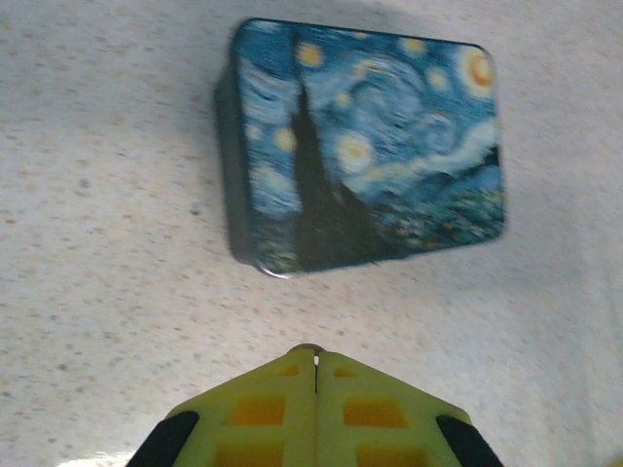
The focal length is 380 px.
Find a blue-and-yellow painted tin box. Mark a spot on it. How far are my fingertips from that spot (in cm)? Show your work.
Where the fingertips would meet: pixel (316, 372), depth ≈ 9.3 cm
Blue-and-yellow painted tin box: pixel (360, 135), depth ≈ 20.6 cm
Ahead = object depth - fingertip depth = 20.6 - 9.3 = 11.3 cm
Right of the fingertips ≈ 2.5 cm
Down from the fingertips ≈ -8.7 cm
Distance = sqrt(ahead^2 + right^2 + down^2) = sqrt(11.3^2 + 2.5^2 + (-8.7)^2) = 14.5 cm
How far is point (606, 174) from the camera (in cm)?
42.3
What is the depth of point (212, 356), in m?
0.25
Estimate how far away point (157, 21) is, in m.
0.23
